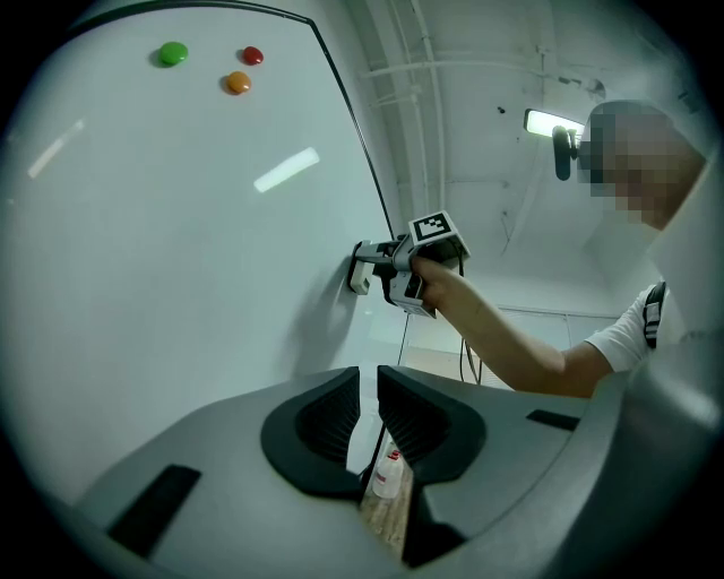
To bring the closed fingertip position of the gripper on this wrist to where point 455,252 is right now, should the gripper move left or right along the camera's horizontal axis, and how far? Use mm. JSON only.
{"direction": "right", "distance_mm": 140}

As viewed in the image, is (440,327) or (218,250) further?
(440,327)

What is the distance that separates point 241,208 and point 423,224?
249 mm

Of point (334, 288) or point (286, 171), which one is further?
point (334, 288)

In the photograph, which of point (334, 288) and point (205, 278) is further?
point (334, 288)

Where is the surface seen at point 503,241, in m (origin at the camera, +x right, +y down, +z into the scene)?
(2.289, -0.744, 2.281)

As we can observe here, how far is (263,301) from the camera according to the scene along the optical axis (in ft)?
0.578

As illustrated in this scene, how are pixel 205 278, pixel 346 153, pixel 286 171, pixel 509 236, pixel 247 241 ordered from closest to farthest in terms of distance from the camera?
pixel 205 278
pixel 247 241
pixel 286 171
pixel 346 153
pixel 509 236

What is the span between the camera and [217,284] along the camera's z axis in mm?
130

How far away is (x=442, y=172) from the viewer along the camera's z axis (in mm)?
1627

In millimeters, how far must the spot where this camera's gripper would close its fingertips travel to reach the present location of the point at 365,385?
431

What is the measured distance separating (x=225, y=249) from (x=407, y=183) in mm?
2426

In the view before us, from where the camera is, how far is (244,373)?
153 millimetres

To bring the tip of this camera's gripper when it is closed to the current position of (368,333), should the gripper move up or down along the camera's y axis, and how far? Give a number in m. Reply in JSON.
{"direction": "down", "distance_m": 0.074}

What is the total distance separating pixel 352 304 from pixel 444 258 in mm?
207

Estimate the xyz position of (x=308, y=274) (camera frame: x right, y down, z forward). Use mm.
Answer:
(-81, -18, 241)

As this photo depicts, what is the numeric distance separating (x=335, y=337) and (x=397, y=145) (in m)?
2.230

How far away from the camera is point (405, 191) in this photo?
213.3 centimetres

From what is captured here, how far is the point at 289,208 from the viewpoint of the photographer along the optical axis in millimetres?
198

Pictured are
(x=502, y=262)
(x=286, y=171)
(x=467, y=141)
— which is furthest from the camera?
(x=502, y=262)

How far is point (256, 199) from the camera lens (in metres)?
0.155

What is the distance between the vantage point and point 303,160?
20.6 centimetres

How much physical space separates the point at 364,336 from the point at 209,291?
36.8cm

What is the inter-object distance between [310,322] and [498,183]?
266.0 centimetres

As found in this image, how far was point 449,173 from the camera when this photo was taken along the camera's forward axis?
179.1 cm

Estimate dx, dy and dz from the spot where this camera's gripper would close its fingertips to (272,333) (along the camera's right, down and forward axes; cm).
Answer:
(-11.9, 0.2, 7.8)

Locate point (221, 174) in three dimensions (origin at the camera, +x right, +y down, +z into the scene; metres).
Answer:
(-0.135, -0.106, 0.115)
